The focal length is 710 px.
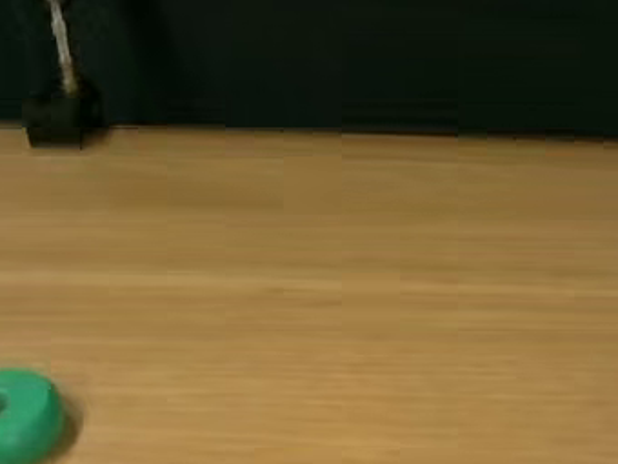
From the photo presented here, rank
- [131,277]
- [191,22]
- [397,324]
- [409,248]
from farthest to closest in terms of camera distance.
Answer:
[191,22] > [409,248] > [131,277] > [397,324]

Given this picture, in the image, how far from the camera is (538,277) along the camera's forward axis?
430 mm

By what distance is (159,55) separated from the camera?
71.2 centimetres

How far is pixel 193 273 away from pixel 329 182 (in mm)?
152

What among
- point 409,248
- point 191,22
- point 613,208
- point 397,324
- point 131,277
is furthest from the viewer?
point 191,22

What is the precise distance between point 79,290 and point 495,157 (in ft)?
1.148

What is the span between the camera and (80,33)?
0.714 meters

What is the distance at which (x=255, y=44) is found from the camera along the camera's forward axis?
69.4 cm

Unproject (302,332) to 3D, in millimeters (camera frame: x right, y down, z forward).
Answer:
(-3, 55, 383)

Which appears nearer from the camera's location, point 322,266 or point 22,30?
point 322,266

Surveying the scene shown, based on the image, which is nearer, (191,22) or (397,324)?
(397,324)

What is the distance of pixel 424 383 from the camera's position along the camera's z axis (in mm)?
346

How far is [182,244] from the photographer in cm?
46.4

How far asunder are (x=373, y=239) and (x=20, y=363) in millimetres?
228

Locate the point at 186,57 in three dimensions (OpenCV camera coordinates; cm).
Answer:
(-11.8, -16.8, 70.9)

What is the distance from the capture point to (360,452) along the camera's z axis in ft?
1.006

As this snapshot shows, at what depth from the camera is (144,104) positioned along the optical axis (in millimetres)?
738

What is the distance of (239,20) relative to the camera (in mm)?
687

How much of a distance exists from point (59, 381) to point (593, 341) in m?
0.281

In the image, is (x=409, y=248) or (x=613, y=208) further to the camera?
(x=613, y=208)

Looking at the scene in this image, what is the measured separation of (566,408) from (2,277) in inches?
13.01

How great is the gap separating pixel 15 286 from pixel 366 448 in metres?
0.238

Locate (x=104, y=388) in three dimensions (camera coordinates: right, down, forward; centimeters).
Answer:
(-10.0, 7.7, 34.4)
